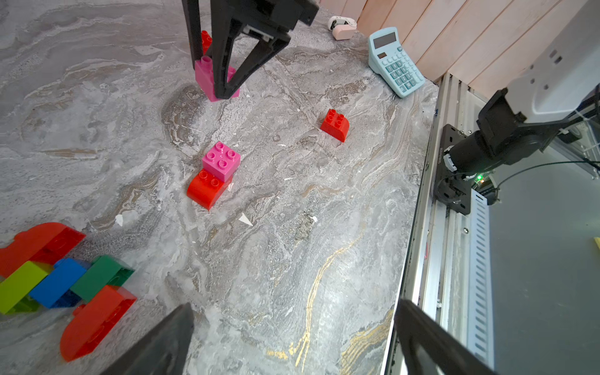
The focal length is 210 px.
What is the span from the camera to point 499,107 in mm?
320

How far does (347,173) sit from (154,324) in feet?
0.963

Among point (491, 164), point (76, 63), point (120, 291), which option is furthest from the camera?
point (491, 164)

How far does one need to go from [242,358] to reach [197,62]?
0.267m

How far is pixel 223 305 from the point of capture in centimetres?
21.9

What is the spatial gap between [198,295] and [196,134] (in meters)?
0.191

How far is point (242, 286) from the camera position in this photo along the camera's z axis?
0.231 meters

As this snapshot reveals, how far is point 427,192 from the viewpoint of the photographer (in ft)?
1.209

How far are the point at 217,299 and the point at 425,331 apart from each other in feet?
0.662

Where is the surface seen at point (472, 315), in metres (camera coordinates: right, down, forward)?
(0.252, 0.163, 0.296)

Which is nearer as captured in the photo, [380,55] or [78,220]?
[78,220]

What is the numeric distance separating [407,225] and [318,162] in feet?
0.545

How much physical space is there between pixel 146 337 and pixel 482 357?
39.2 cm

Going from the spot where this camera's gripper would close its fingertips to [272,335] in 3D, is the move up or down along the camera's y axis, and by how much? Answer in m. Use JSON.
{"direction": "down", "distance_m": 0.091}

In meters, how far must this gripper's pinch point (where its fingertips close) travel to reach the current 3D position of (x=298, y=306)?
0.160

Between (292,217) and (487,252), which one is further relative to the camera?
(487,252)

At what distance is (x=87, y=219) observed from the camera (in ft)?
0.709

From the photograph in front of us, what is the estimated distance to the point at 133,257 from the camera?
0.703 feet

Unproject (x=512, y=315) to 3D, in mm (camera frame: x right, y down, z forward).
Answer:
(329, 174, 315)

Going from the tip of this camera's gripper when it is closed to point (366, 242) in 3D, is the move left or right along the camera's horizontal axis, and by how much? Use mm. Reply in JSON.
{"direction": "right", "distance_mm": 101}

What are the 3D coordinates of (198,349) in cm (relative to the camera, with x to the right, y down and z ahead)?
(-9.1, 14.0, 20.0)

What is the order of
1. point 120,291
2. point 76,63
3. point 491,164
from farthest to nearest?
point 491,164 > point 76,63 > point 120,291

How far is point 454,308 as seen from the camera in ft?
0.957

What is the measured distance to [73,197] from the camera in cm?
22.0

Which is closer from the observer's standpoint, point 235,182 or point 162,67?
point 235,182

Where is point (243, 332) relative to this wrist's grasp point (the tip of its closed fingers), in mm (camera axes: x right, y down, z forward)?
(-52, 84, 120)

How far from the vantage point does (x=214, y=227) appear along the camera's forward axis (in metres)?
0.247
